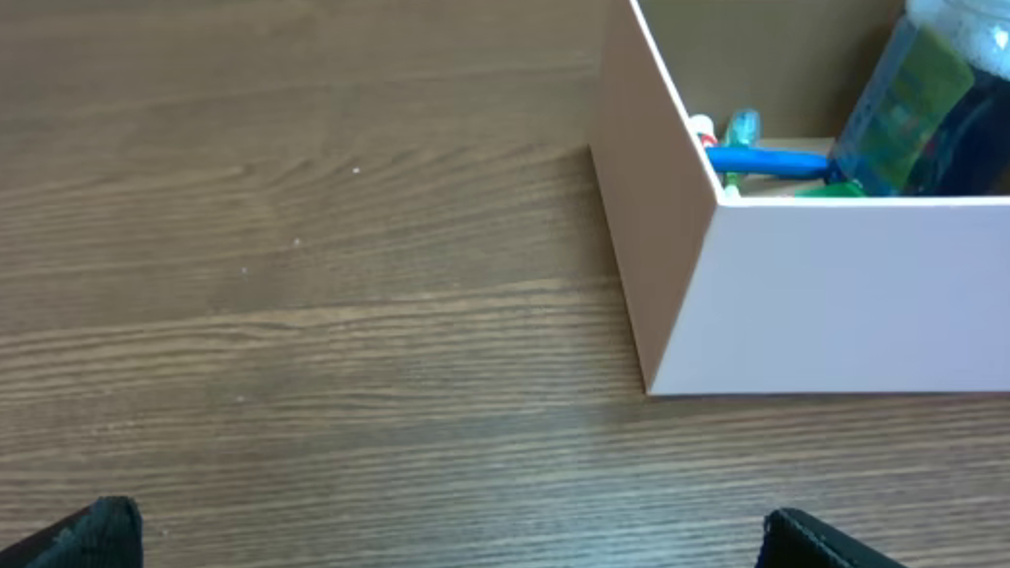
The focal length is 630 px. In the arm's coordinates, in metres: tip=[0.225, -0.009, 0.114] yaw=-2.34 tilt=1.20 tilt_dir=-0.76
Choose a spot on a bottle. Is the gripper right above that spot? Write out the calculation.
Bottle: at (972, 76)
Where the gripper would land: below the picture
Offset right in the picture: about 0.209 m
Offset up in the picture: about 0.205 m
Picture right, in the arm's axes = (cos(yaw), sin(yaw)) = (cos(-2.34), sin(-2.34)) = (-0.696, -0.718)
Picture up, in the arm's axes = (-sin(yaw), cos(yaw)) = (0.718, -0.696)
Move = offset right * picture right + offset up * picture up = 0.209 * (-0.696, -0.718) + 0.205 * (0.718, -0.696) = (0.002, -0.293) m
Target = tip + move = (0.225, -0.009) + (0.002, -0.293) = (0.227, -0.302) m
Distance to move = sqrt(0.002^2 + (-0.293)^2) = 0.293 m
Lined up (within 0.02 m)? 0.293 >= 0.02, so no
